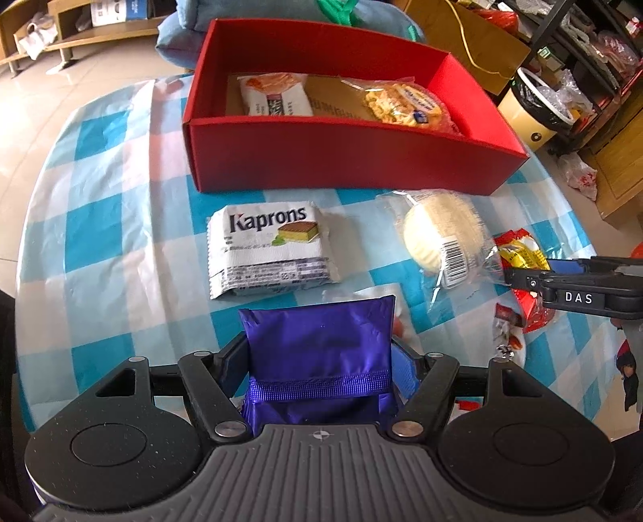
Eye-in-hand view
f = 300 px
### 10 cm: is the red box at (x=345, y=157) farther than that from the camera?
Yes.

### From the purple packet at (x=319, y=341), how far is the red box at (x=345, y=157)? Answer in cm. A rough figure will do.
13 cm.

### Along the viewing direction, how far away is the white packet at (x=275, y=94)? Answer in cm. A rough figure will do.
23 cm.

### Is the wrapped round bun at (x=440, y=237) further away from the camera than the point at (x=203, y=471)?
Yes.

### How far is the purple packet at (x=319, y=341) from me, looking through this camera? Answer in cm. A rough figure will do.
13 cm.

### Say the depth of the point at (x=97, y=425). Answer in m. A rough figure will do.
0.05 m.

